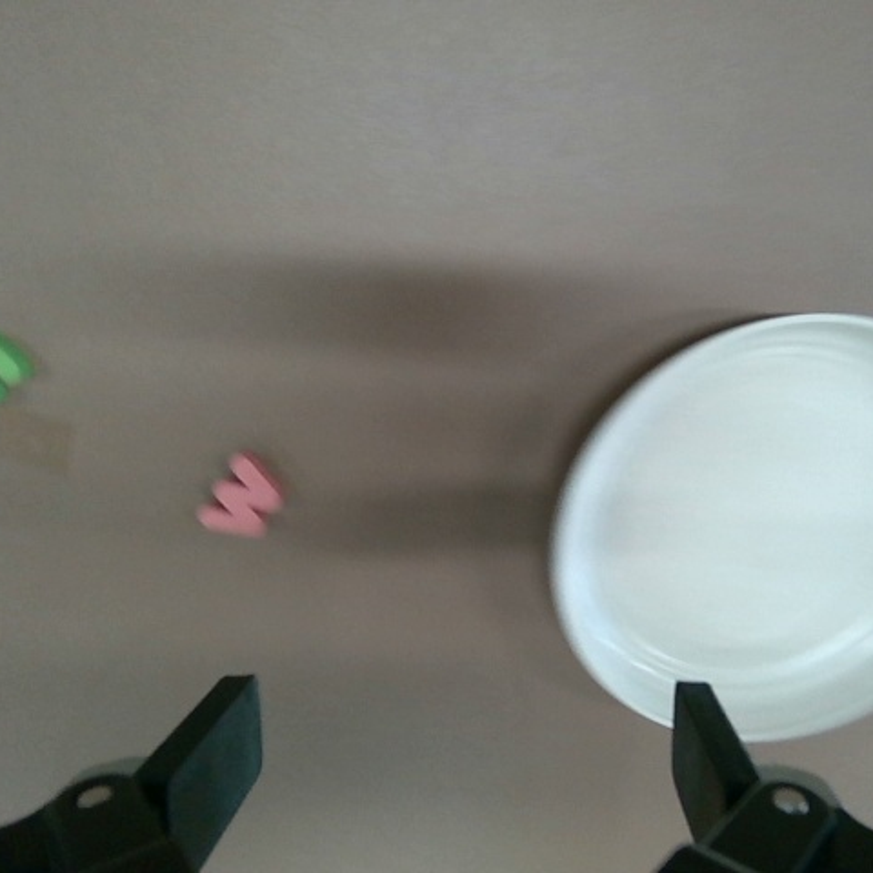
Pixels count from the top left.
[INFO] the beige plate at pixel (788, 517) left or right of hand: Right
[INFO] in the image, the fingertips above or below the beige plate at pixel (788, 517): Below
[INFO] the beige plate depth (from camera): 31 cm
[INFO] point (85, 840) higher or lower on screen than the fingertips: Lower
